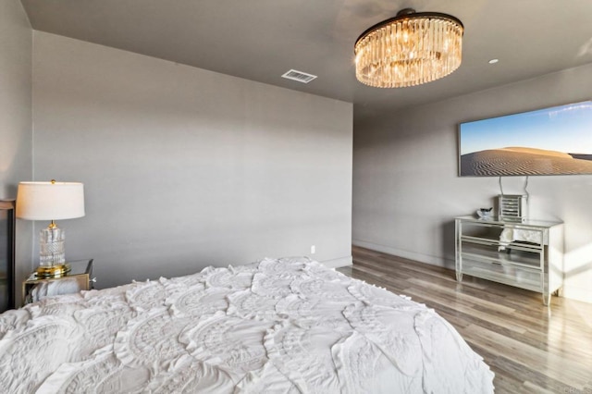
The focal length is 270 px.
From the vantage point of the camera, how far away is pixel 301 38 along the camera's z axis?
2500 mm

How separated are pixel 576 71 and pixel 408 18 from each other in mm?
2870

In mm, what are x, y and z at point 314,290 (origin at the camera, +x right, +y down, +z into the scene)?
(108, 562, 1644)

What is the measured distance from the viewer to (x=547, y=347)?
2.17m

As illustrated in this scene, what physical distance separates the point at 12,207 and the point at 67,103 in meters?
1.20

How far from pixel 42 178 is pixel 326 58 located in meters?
2.90

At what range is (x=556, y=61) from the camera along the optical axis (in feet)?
9.64

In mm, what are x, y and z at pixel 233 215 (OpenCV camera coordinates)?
(-766, 233, 3373)

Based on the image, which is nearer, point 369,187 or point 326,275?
point 326,275

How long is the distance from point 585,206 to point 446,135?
6.07 feet

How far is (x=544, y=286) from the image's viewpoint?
296 centimetres

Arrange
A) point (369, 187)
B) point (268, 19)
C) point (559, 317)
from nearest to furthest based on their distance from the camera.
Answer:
point (268, 19) < point (559, 317) < point (369, 187)

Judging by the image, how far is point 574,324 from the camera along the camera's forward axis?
8.34ft

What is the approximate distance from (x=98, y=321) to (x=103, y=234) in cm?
168

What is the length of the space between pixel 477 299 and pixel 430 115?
2849 mm

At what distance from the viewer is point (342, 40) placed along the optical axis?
2.50m

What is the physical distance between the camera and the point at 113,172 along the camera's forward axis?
8.79 feet

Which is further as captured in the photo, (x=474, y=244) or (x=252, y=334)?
(x=474, y=244)

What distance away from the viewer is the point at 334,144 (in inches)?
169

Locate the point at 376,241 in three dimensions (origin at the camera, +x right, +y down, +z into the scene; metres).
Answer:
(1.57, 0.88, 5.41)

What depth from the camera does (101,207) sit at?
263 cm

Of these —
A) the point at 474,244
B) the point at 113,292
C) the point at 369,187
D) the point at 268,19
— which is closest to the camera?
the point at 113,292
